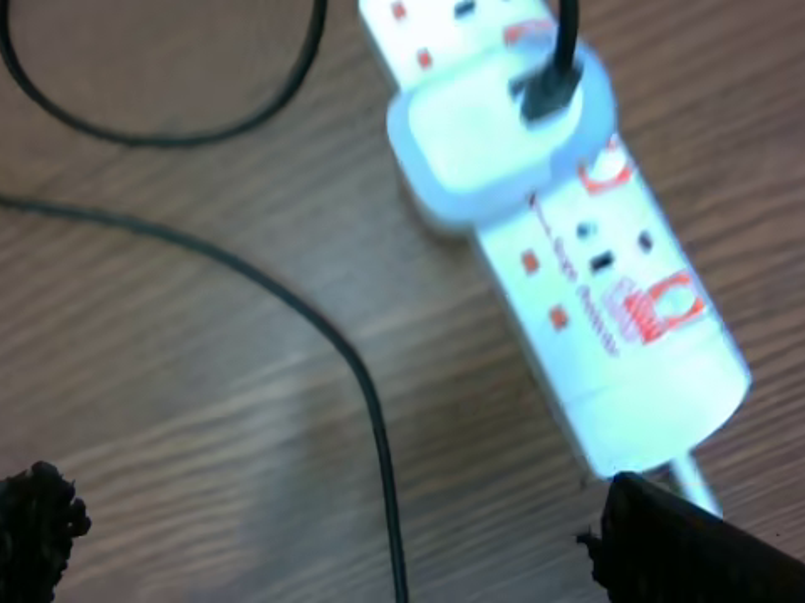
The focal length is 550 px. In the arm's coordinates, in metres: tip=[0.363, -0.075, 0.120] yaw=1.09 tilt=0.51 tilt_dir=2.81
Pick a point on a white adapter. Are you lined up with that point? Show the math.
White adapter: at (532, 185)
Where the gripper would land: (369, 407)
Error right in the picture ≈ 0.053 m
Error up in the picture ≈ 0.076 m
Picture right, in the arm's axes = (cos(yaw), sin(yaw)) = (cos(1.09), sin(1.09)) = (0.462, 0.887)
Picture up, in the arm's axes = (-sin(yaw), cos(yaw)) = (-0.887, 0.462)
Move = error right × picture right + error up × picture up = 0.053 × (0.462, 0.887) + 0.076 × (-0.887, 0.462) = (-0.043, 0.082) m
New position = tip + move = (0.363, -0.075) + (-0.043, 0.082) = (0.320, 0.007) m
Length of the move = √((-0.043)² + 0.082²) = 0.093 m
Lined up (within 0.02 m)? 0.093 ≥ 0.02, so no
